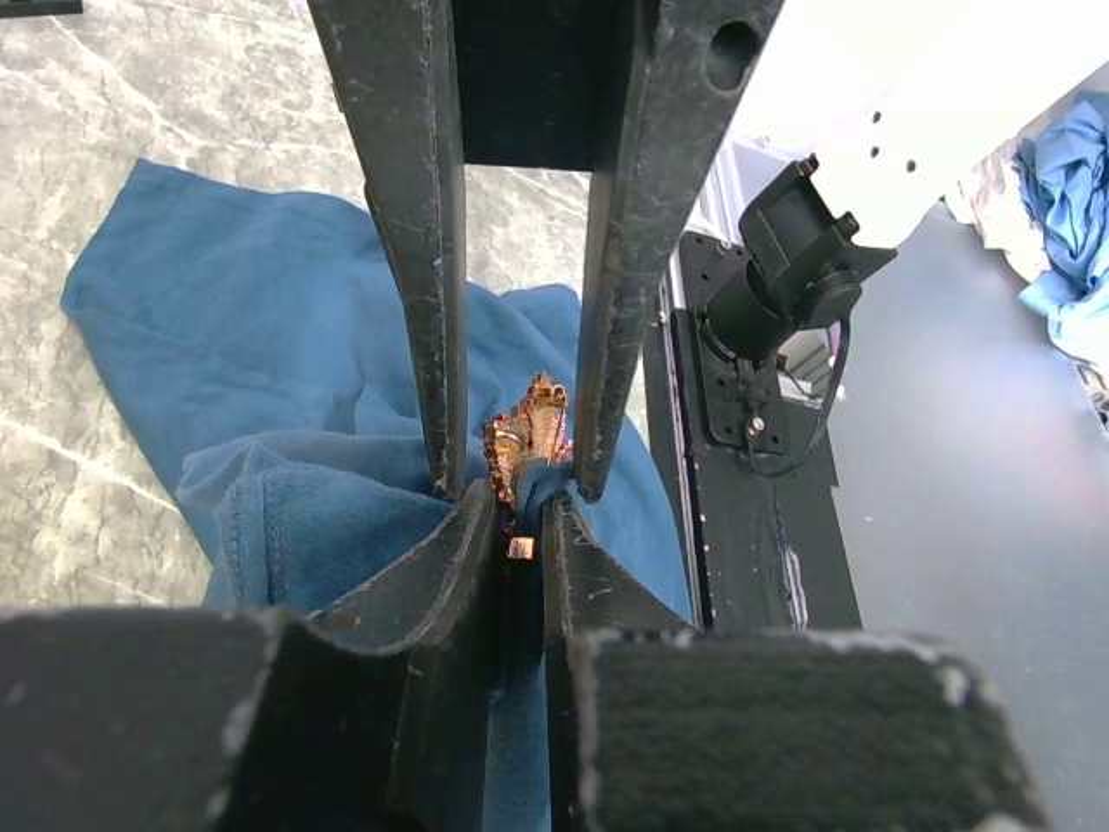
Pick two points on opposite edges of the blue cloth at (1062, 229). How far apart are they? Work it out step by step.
Real span: about 24.3 cm
Edges: (1062, 118), (1062, 349)
Span in pixels = 349 - 118 = 231 px
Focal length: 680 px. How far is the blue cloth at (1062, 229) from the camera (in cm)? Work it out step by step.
Depth = focal length * real span / span in pixels = 680 * 24.3 / 231 = 71.5 cm
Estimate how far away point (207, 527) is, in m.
0.320
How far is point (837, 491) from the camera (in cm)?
49.8
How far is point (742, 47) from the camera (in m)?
0.095
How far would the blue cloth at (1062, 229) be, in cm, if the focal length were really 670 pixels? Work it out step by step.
Depth = focal length * real span / span in pixels = 670 * 24.3 / 231 = 70.5 cm
